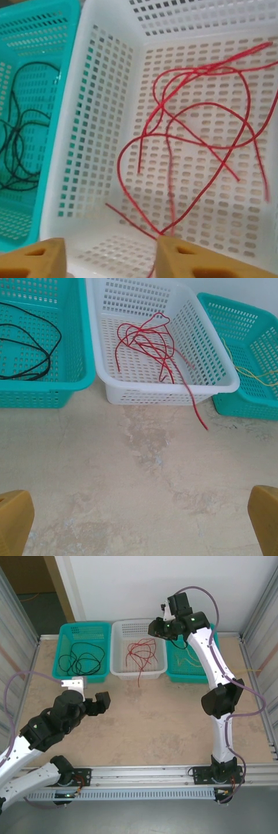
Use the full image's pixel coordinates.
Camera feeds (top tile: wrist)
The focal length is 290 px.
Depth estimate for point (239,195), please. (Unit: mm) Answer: Point (239,195) sits about 332 mm away.
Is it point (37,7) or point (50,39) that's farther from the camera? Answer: It's point (50,39).
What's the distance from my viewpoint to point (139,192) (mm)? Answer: It's 385 mm away.
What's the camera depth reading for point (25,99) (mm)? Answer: Depth: 526 mm.
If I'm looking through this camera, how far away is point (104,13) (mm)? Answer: Somewhere near 374 mm.
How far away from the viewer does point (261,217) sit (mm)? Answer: It's about 317 mm away.
